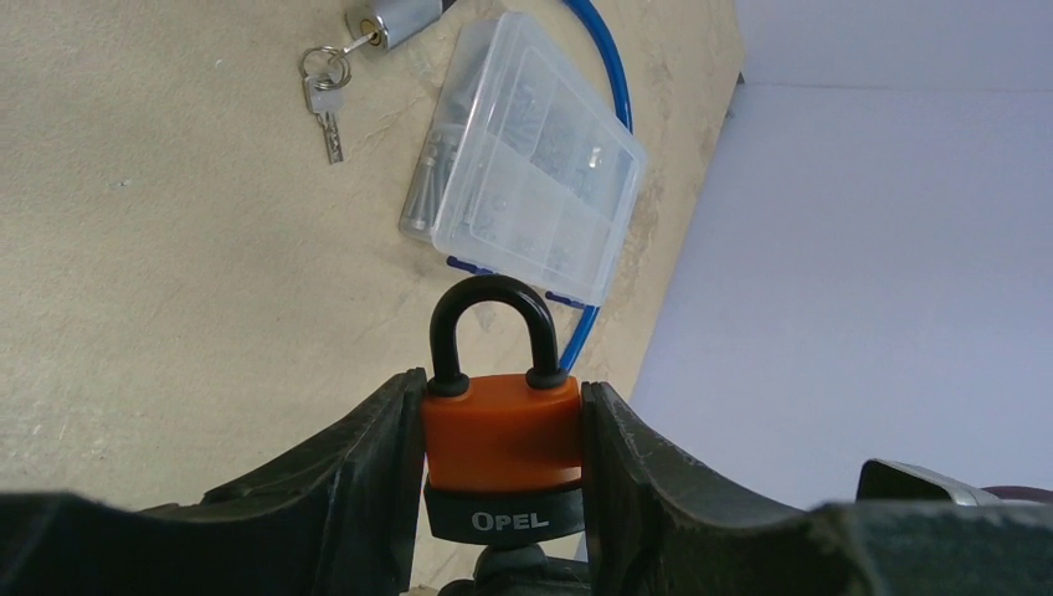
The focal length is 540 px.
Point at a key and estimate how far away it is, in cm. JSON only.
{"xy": [323, 98], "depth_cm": 24.2}
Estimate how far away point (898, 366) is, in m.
0.594
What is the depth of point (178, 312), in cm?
21.7
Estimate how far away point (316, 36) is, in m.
0.234
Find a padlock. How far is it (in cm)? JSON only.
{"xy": [502, 419], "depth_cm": 13.3}
